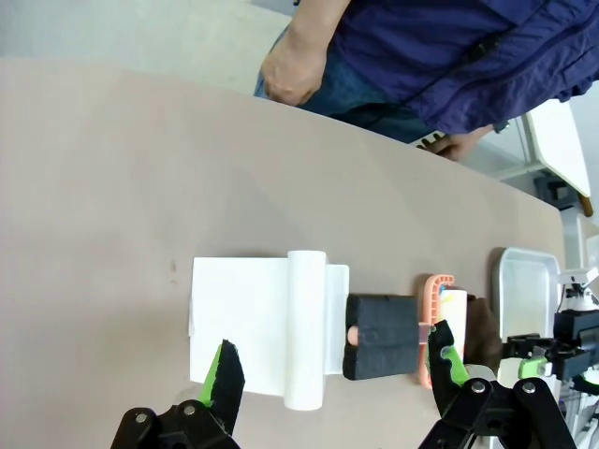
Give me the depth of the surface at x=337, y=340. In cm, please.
about 24.4 centimeters
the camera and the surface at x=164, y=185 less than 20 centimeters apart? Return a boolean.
false
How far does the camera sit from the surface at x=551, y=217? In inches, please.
about 25.8 inches
